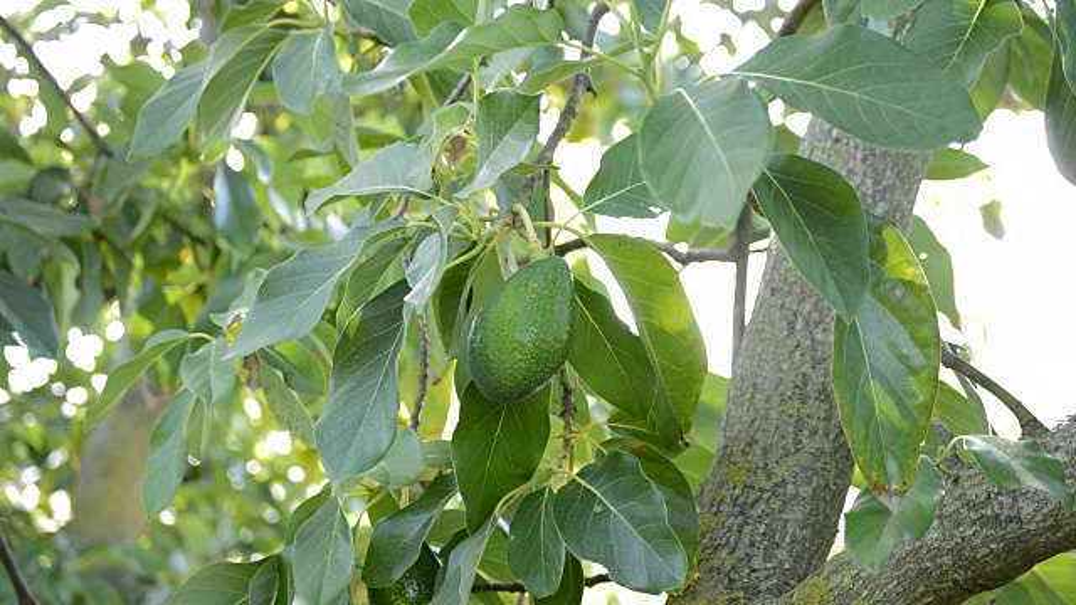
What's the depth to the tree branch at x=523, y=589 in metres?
1.36 m.

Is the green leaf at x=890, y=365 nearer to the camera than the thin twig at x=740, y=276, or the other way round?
The green leaf.

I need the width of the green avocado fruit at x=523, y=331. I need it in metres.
0.06 m.

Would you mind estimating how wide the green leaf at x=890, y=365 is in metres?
0.06 m.

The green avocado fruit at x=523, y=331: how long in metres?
0.10 m.

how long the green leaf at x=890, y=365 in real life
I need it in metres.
0.17 m.

